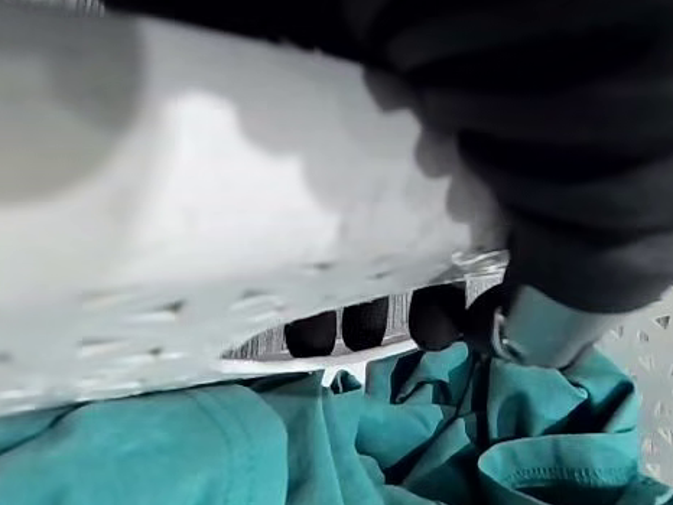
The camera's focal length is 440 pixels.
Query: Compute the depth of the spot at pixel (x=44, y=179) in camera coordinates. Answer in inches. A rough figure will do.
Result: 2 in
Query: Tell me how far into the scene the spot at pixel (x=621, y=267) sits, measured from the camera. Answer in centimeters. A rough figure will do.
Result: 6 cm
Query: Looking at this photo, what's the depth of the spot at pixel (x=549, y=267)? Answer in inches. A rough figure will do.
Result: 3 in
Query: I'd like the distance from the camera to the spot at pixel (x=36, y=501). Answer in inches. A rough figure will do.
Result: 4 in
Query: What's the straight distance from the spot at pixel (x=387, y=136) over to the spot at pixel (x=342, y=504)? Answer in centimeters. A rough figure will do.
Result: 11 cm
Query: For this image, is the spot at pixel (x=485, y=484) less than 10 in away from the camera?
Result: yes
